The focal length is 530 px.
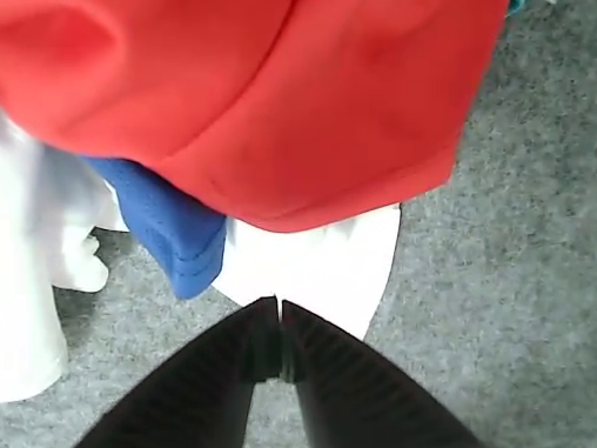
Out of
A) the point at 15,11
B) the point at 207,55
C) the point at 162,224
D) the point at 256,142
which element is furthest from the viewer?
the point at 162,224

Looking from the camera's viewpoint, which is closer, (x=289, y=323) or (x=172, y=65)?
(x=172, y=65)

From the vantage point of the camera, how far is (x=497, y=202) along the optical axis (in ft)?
0.646

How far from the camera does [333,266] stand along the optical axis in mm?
183

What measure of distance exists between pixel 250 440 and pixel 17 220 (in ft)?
0.495

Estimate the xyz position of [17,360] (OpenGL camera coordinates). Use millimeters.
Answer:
(-93, -45, -178)

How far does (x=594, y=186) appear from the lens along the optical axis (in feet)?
0.638

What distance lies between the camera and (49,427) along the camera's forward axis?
0.238 metres

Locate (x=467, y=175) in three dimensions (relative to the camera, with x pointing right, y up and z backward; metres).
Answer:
(0.062, 0.018, -0.193)

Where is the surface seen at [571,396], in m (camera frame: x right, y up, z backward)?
(0.117, -0.074, -0.225)

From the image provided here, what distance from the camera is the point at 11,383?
0.616 feet

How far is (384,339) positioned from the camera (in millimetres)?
215

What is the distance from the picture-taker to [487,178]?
0.636 ft

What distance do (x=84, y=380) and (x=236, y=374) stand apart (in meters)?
0.152

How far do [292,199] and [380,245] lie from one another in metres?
0.066

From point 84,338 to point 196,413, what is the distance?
0.148 metres

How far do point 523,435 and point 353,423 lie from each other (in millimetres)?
177

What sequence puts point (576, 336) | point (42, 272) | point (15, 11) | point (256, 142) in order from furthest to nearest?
point (576, 336) > point (42, 272) > point (256, 142) > point (15, 11)

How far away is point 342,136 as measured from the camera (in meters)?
0.135

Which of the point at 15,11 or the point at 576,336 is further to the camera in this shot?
the point at 576,336

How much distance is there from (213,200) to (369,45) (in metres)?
0.054

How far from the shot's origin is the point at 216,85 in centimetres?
9.6

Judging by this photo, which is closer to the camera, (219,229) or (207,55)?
(207,55)
